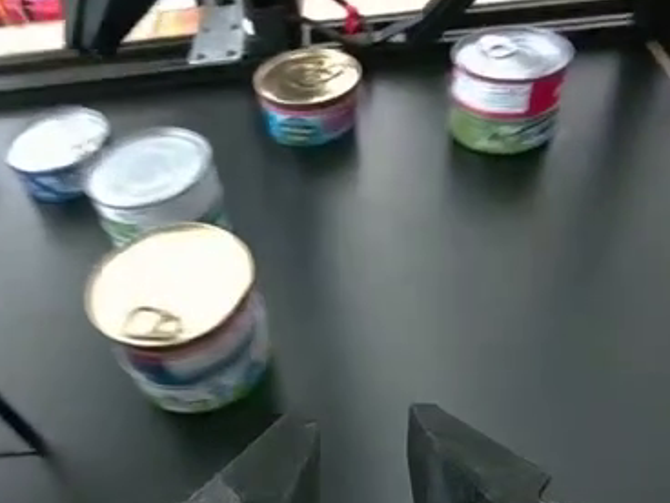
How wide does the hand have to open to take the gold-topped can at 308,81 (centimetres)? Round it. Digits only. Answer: 8
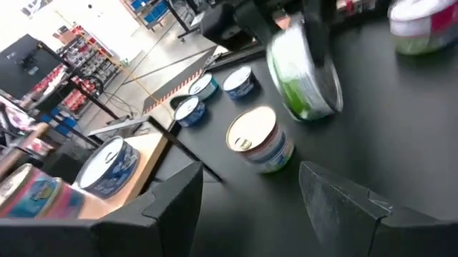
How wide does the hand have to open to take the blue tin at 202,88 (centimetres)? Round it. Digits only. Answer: 8
